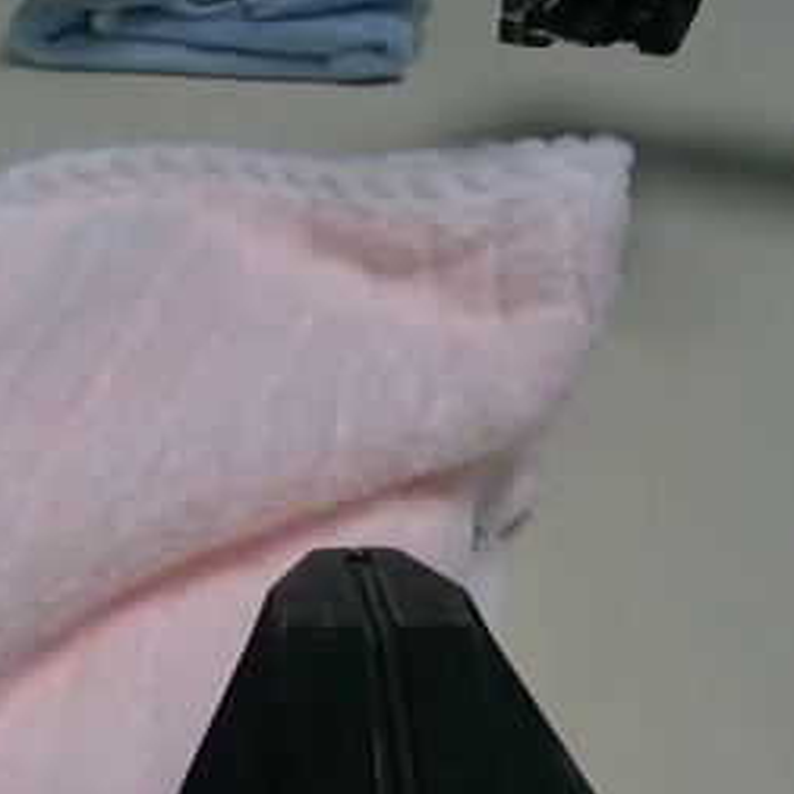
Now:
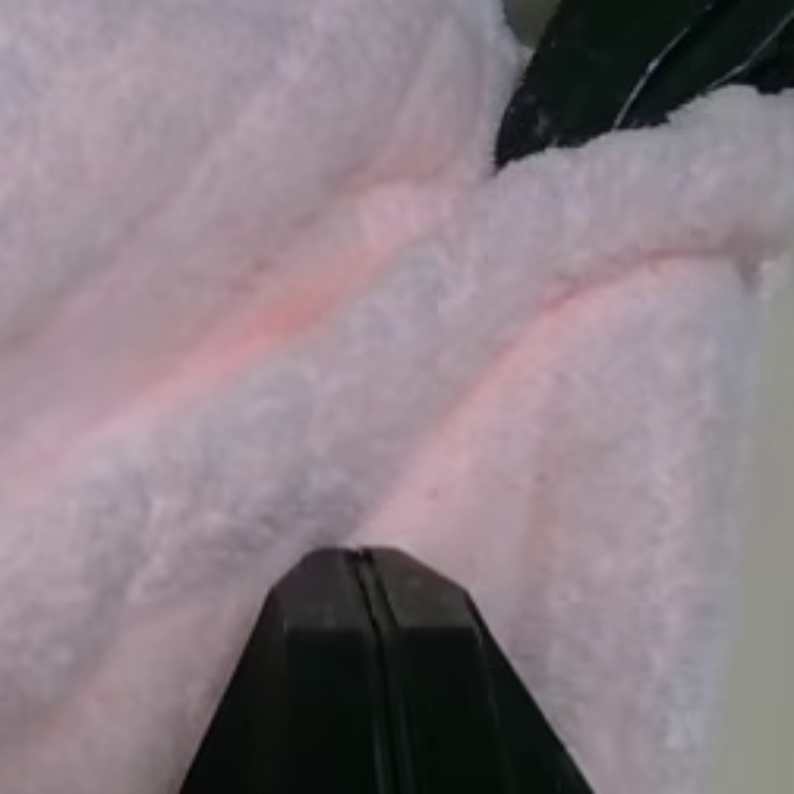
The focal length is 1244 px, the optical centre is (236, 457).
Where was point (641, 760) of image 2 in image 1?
out of view
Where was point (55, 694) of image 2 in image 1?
out of view
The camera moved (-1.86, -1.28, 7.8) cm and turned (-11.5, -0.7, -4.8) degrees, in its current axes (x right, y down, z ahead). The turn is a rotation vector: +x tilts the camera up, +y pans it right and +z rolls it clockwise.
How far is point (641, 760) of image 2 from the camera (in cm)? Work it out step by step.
Same point in image 1: out of view, so can't triangulate
Depth: about 12.1 cm
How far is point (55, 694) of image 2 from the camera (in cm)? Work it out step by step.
Same point in image 1: out of view, so can't triangulate
Depth: about 10.5 cm
